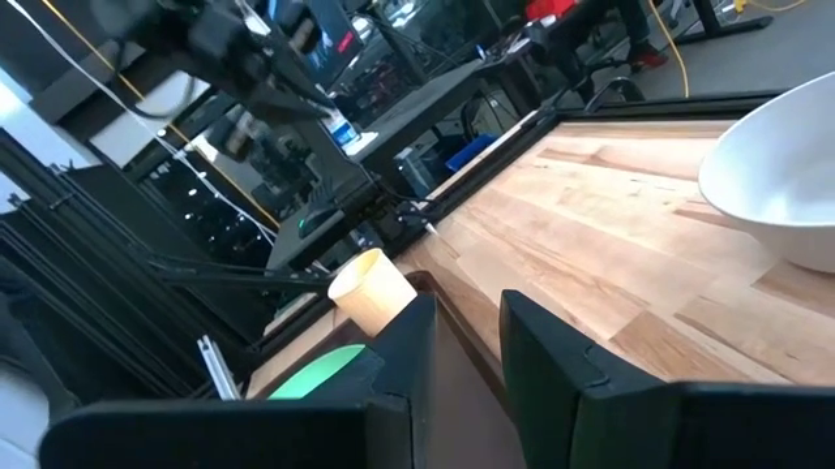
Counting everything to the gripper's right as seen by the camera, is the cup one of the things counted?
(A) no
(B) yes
(A)
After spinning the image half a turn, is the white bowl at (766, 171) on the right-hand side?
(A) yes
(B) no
(B)
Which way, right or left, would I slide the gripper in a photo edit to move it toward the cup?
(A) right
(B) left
(B)
